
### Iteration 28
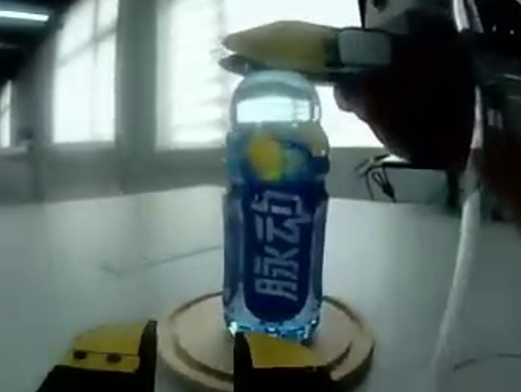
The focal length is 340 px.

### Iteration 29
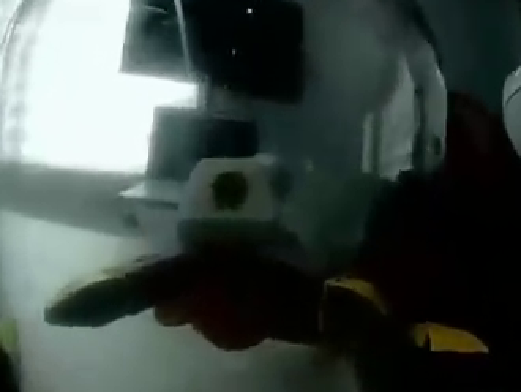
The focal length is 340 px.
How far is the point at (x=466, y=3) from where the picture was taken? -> 1158 millimeters.
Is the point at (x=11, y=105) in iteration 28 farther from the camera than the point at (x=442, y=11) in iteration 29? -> Yep.
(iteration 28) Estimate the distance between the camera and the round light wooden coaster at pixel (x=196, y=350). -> 212 millimeters.
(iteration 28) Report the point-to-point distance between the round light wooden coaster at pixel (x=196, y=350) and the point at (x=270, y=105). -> 168 millimeters.
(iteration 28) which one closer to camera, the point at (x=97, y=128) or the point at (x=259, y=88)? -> The point at (x=259, y=88).
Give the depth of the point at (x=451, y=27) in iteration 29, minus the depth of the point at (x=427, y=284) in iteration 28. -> 800 millimeters.
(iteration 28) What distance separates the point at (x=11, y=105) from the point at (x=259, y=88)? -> 5847 millimeters.
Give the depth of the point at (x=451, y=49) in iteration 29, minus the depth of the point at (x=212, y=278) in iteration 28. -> 771 millimeters.
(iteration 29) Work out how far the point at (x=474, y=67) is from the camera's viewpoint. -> 1171 millimeters.
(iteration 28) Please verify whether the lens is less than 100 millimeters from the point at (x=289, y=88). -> Nope.
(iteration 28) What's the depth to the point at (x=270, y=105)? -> 191 millimeters.
